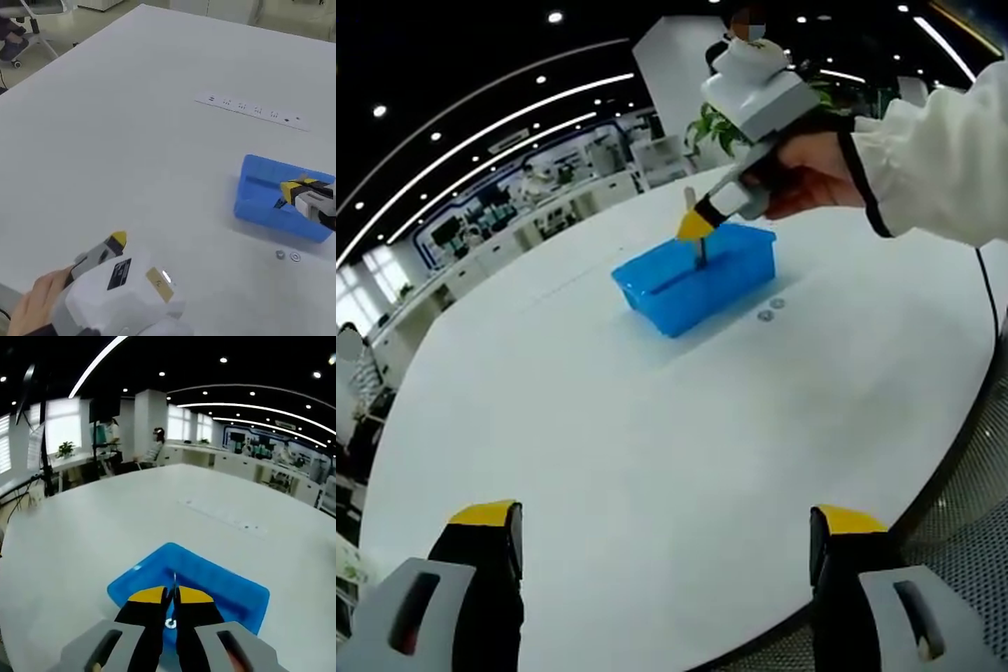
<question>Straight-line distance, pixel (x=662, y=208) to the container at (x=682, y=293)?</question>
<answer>roughly 21.6 inches</answer>
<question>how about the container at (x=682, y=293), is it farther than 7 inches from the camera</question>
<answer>yes</answer>
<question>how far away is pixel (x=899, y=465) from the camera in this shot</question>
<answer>roughly 5.3 inches</answer>
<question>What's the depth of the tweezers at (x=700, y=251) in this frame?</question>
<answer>roughly 11.4 inches</answer>
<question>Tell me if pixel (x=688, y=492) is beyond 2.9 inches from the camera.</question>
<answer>yes</answer>
